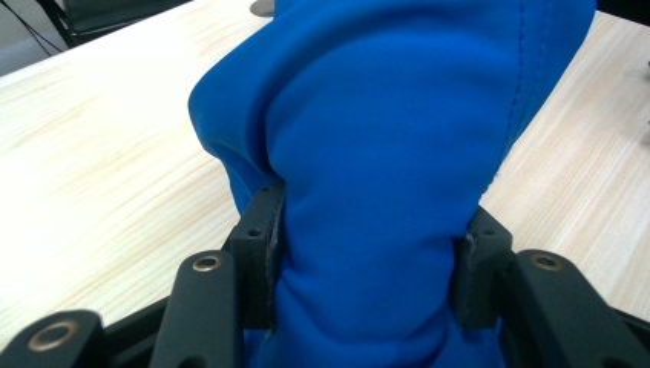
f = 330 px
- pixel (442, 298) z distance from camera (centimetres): 7.7
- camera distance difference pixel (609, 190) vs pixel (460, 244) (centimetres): 15.7
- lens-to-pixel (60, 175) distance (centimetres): 25.0
